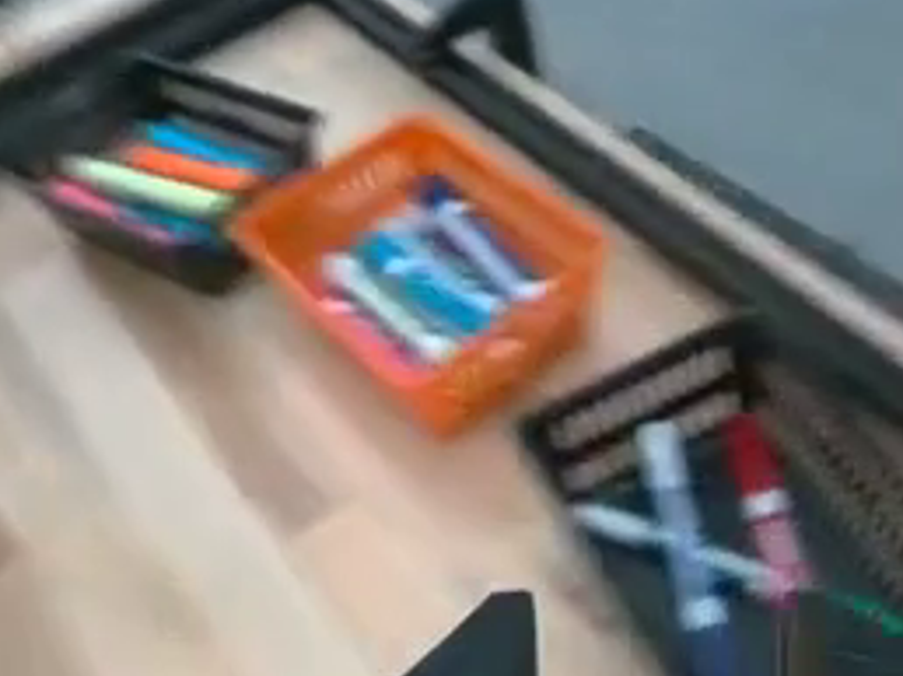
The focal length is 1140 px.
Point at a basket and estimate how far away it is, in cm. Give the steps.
Position in the image: (323, 211)
Edges: (340, 346), (513, 172)
Size in the image = √((513 - 340)² + (346 - 172)²) = 245 px
Actual size ≈ 11.4 cm
Depth = focal length × actual size / size in the image = 1140 × 11.4 / 245 = 53.0 cm
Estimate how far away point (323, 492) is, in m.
0.494
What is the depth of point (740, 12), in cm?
211.0
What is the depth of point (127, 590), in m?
0.477
